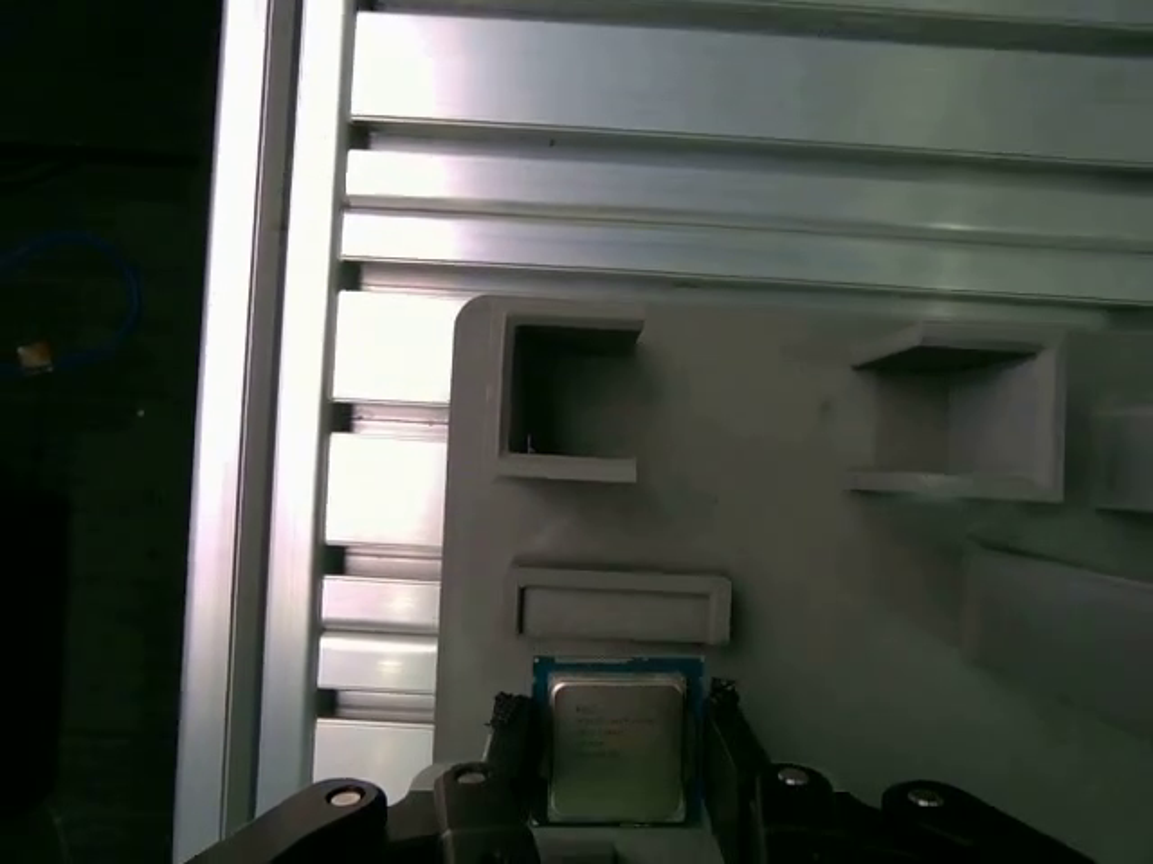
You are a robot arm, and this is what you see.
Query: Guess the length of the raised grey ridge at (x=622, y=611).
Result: 5.4 cm.
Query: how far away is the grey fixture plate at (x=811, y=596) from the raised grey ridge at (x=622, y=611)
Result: 5.2 cm.
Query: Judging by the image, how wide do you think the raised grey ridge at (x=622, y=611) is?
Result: 1.8 cm.
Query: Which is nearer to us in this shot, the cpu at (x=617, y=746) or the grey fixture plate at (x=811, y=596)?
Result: The cpu.
